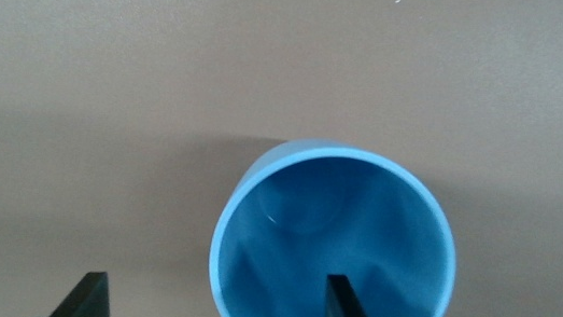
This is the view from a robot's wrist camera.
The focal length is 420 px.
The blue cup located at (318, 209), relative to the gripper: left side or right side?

right

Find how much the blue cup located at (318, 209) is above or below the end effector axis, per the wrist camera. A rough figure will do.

up: 10mm

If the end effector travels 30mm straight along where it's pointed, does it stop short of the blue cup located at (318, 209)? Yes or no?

yes

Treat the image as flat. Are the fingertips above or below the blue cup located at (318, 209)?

below

